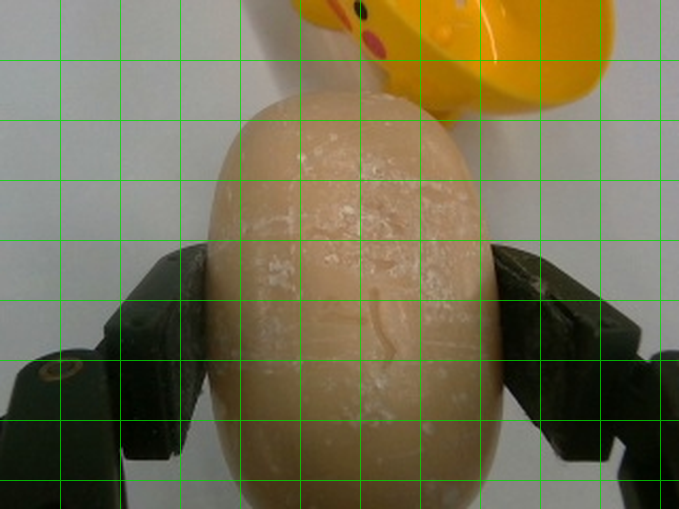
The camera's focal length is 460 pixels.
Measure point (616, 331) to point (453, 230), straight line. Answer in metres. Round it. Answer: 0.03 meters
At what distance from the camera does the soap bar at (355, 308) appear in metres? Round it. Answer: The depth is 0.07 meters.
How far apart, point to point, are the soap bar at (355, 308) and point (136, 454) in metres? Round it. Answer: It's about 0.04 meters.
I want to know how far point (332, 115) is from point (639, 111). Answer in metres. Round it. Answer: My estimate is 0.17 meters.
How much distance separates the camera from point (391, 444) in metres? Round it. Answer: I'd say 0.07 meters.
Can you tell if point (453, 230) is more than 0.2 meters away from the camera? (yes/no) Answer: no
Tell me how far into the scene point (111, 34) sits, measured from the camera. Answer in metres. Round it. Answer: About 0.17 meters.
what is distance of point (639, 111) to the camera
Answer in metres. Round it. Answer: About 0.19 meters from the camera.
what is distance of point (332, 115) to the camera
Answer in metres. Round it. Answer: The depth is 0.08 meters.
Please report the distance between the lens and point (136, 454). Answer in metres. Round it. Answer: About 0.07 meters from the camera.
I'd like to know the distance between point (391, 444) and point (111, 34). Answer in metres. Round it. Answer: Estimated: 0.18 meters.
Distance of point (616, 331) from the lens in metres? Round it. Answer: 0.07 meters, roughly.
